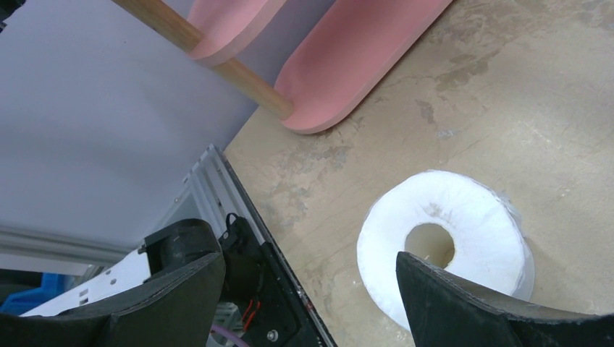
If the wooden post seen at x=237, y=76 and the bare white roll seen at x=440, y=198 swapped places, would the wooden post seen at x=237, y=76 end up farther right in the picture?
(1) yes
(2) no
=> (1) yes
Would the bare white roll seen at x=440, y=198 need a longer hook than the wooden post seen at x=237, y=76 to pull it in to the camera?
(1) no
(2) yes
=> (1) no
Is the sign of range_to(the bare white roll seen at x=440, y=198) minus range_to(the wooden post seen at x=237, y=76) positive or negative?
(1) negative
(2) positive
=> (1) negative
Sweeping your gaze from the left side of the picture, which of the wooden post seen at x=237, y=76 or the bare white roll seen at x=440, y=198 would you notice later?
(1) the bare white roll
(2) the wooden post
=> (1) the bare white roll
